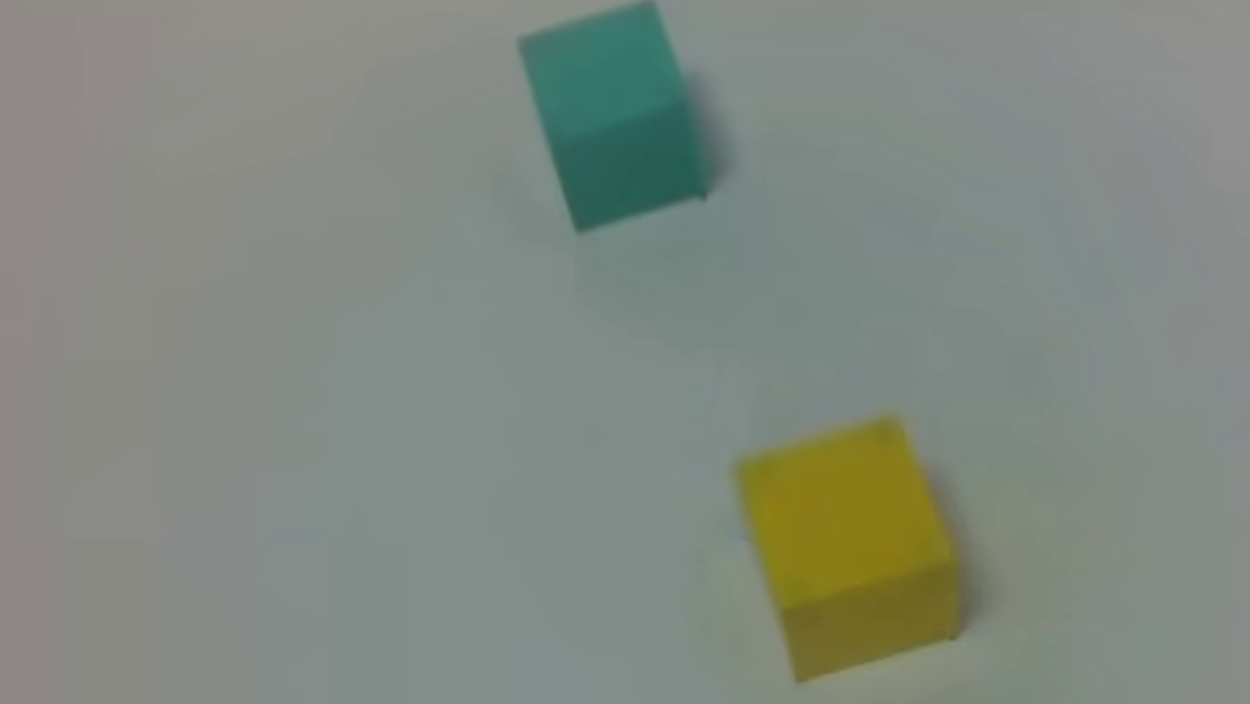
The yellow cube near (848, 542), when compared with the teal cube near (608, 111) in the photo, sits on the right.
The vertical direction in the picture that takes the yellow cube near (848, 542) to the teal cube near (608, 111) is up.
